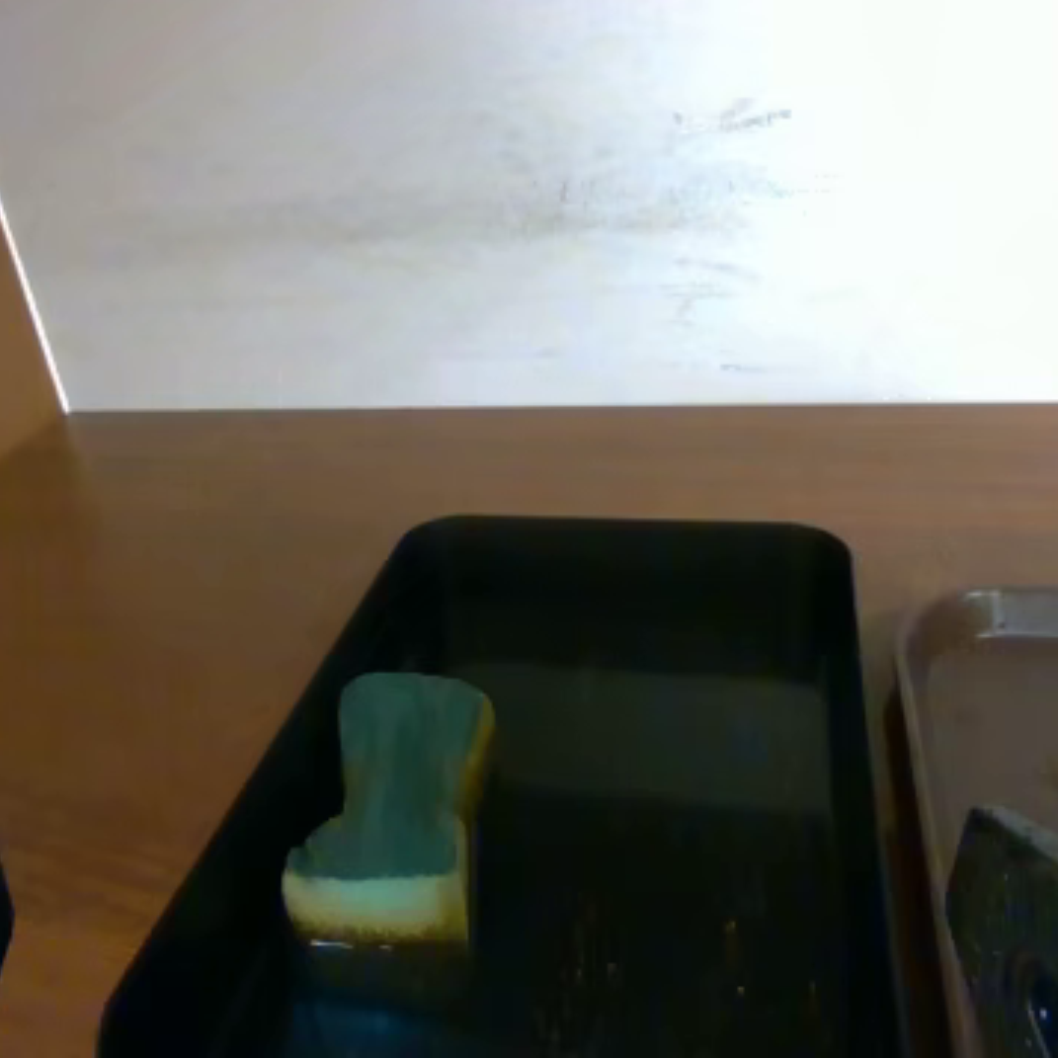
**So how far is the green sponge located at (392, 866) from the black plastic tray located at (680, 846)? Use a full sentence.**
The distance from the green sponge located at (392, 866) to the black plastic tray located at (680, 846) is 0.096 metres.

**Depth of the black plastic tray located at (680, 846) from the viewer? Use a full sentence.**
Along the camera's viewing axis, the black plastic tray located at (680, 846) is 0.312 metres out.

